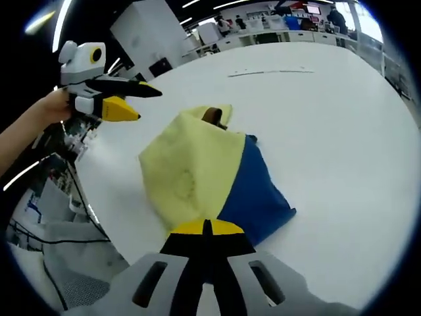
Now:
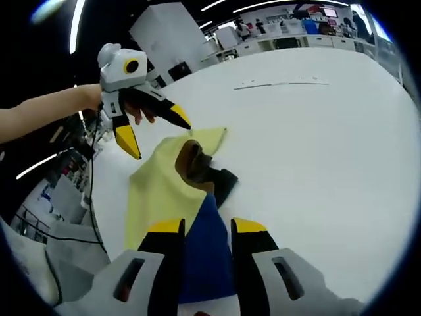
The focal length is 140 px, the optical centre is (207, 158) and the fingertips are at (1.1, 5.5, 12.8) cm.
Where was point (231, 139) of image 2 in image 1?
[235, 116]
